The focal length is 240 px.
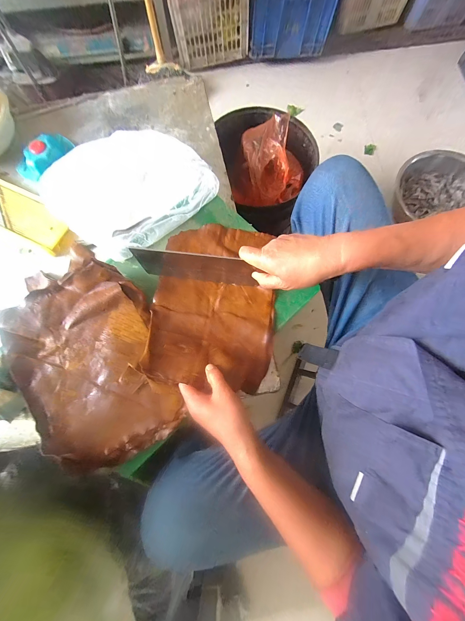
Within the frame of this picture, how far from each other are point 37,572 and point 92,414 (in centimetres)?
20.2

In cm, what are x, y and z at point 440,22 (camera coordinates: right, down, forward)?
(108.6, -149.7, 138.4)

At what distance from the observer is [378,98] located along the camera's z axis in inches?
48.89

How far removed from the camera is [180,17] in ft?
3.323

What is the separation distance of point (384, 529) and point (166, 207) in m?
0.557

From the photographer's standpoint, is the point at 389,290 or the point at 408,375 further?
the point at 389,290

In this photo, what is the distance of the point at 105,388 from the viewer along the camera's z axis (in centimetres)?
37.8

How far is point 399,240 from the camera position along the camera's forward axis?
0.961ft

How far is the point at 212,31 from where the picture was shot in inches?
42.05

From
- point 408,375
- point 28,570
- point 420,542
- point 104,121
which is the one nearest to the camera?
point 420,542

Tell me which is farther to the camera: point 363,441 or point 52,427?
point 52,427

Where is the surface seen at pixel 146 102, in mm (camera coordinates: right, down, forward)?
(-201, -473, 573)

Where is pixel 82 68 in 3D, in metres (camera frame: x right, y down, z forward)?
(-0.714, -1.125, 1.174)

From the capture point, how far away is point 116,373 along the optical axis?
38.5 centimetres

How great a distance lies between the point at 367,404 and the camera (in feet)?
0.788

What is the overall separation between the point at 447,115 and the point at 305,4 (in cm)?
83.0

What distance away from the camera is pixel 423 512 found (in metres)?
0.159

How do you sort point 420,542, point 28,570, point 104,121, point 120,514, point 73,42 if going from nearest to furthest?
point 420,542
point 28,570
point 120,514
point 104,121
point 73,42

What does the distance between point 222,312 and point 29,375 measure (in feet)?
1.125

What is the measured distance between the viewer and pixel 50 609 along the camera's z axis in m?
0.267

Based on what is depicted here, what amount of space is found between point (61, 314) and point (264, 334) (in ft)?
1.185

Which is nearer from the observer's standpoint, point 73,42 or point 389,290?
point 389,290

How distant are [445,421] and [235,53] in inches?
62.47
